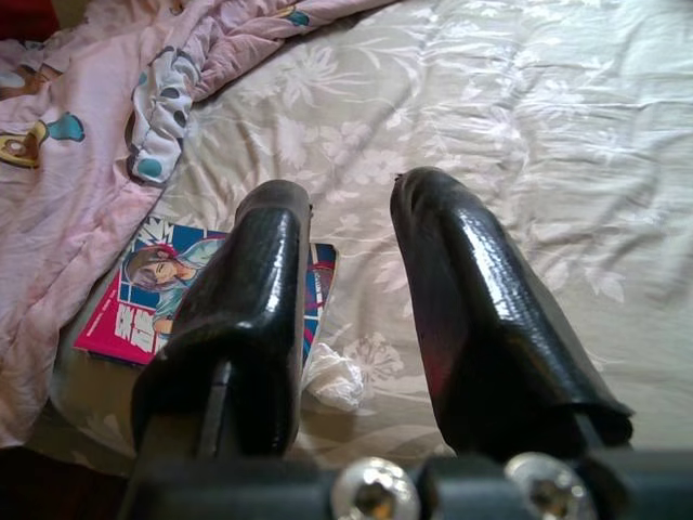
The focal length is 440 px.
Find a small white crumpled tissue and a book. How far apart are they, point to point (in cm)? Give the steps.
Small white crumpled tissue: at (330, 378), depth: about 36.0 cm
Book: at (153, 294), depth: about 41.5 cm
Difference across the image: about 18.3 cm
Depth difference = 41.5 - 36.0 = 5.5 cm
Total distance = sqrt(difference across the image^2 + depth difference^2) = sqrt(18.3^2 + 5.5^2) = 19.1 cm
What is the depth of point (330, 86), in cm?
63.6
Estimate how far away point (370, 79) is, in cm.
64.2
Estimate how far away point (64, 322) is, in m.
0.40
